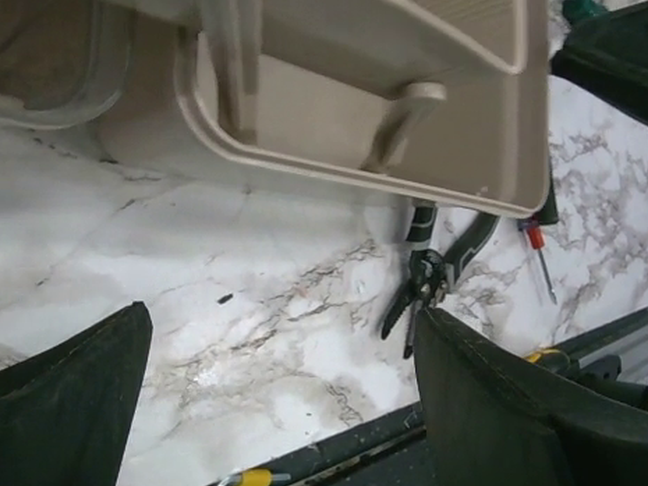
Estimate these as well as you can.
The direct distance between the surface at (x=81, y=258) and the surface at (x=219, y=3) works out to 16 centimeters.
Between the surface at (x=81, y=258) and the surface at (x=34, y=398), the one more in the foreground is the surface at (x=34, y=398).
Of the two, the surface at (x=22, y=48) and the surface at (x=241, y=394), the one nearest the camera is the surface at (x=22, y=48).
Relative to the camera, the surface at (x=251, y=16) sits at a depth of 12 centimeters.
